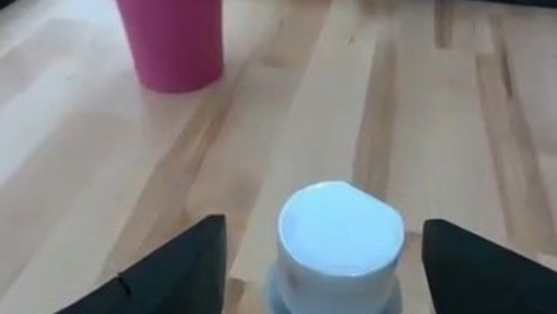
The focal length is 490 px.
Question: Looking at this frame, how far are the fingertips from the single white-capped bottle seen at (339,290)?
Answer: 0.6 inches.

